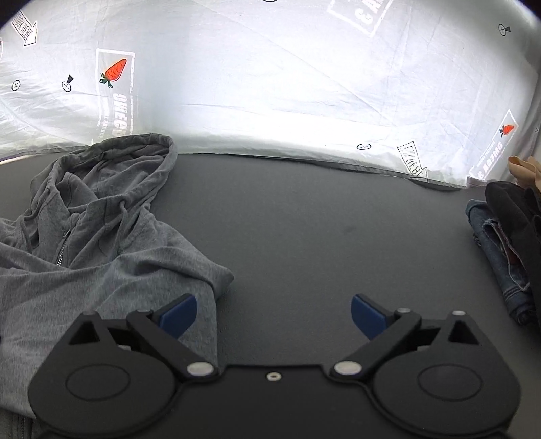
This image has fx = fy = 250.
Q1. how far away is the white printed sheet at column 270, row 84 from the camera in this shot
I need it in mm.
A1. Somewhere near 326 millimetres.

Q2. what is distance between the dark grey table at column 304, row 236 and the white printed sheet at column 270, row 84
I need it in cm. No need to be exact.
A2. ~23 centimetres

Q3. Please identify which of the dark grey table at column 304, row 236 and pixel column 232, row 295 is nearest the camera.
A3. I'd say pixel column 232, row 295.

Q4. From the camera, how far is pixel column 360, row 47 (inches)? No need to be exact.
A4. The camera is 11 inches from pixel column 360, row 47.

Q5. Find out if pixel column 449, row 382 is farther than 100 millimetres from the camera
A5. Nope.

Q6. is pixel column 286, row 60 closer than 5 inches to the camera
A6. Nope.

